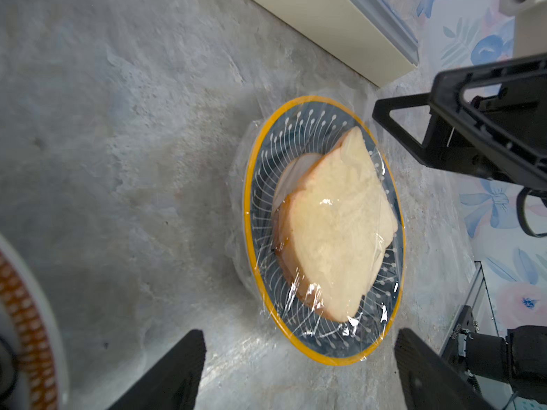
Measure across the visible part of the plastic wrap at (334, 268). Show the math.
Actual size: about 18.3 cm
Endpoints: (266, 118), (372, 350)
Apparent size = sqrt((372 - 266)^2 + (350 - 118)^2) = 255 px
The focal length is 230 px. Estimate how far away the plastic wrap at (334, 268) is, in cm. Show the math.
Distance = focal length * actual size / apparent size = 230 * 18.3 / 255 = 16.5 cm
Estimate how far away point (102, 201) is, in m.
0.118
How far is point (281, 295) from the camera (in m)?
0.143
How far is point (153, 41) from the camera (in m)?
0.148
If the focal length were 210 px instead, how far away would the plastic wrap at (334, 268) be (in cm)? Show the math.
Distance = focal length * actual size / apparent size = 210 * 18.3 / 255 = 15.1 cm
